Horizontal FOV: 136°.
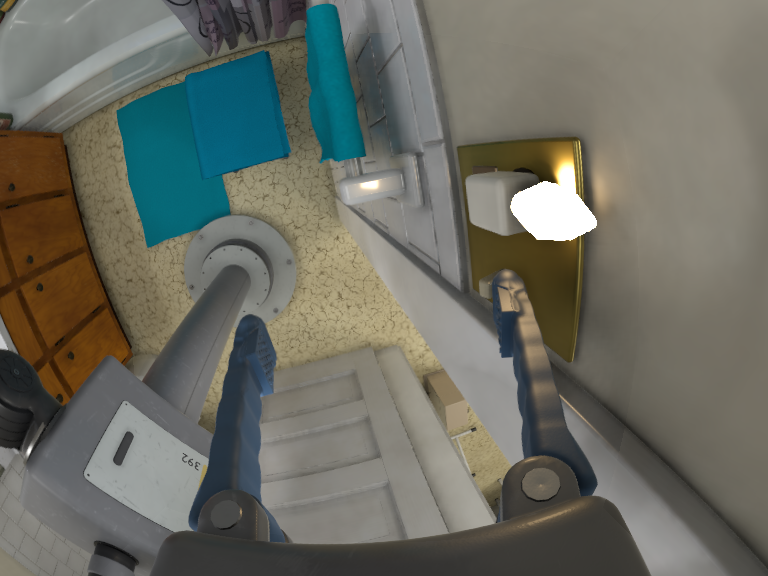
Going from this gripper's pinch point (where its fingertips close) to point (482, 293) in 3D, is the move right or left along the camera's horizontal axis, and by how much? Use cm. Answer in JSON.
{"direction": "right", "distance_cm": 6.1}

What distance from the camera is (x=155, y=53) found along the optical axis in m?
0.776

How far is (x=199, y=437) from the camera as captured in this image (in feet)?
1.485

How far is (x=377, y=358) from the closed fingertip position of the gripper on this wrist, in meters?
1.510

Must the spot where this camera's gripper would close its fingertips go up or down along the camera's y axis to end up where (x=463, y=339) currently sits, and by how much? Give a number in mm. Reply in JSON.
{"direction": "down", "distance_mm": 28}

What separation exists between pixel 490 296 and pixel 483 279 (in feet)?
0.035

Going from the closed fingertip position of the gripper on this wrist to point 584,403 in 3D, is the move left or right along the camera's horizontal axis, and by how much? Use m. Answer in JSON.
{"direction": "right", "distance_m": 0.106}

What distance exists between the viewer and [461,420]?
5.424 feet

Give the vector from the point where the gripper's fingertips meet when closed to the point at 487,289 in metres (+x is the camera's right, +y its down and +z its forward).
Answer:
(0.062, -0.015, 0.004)

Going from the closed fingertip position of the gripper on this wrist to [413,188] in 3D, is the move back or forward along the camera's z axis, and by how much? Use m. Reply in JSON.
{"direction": "forward", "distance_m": 0.125}

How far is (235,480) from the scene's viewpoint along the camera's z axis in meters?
0.076

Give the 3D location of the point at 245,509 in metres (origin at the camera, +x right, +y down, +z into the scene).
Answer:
(-0.035, 0.055, 0.063)

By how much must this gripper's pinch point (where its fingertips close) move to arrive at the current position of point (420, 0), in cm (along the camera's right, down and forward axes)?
(3.1, -24.2, 0.7)

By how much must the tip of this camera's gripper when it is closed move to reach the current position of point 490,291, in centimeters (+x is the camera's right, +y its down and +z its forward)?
(6.4, -1.4, 0.4)

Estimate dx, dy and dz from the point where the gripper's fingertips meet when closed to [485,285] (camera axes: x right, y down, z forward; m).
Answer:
(0.061, -0.018, 0.004)

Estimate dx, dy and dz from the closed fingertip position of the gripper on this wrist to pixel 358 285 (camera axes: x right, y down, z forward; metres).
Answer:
(-0.121, -0.028, 1.392)

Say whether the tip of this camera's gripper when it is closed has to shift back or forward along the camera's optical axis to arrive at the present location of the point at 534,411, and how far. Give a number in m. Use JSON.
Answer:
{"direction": "back", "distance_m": 0.094}

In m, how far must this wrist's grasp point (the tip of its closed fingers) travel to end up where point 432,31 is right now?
0.217
